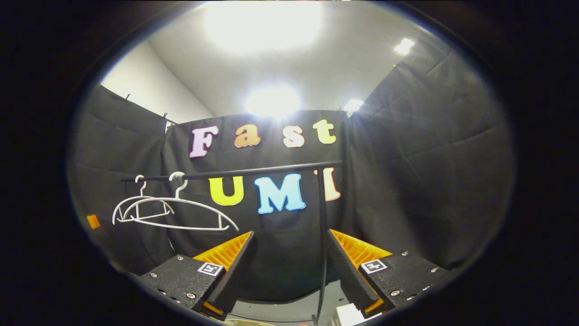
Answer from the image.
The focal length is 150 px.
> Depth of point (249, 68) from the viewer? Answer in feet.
6.1 ft
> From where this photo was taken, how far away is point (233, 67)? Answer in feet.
5.7 ft
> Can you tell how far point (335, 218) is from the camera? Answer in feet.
3.4 ft
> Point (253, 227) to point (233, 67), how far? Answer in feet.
8.5 ft
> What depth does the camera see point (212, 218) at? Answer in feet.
3.1 ft
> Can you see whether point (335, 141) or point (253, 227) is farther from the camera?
Point (335, 141)
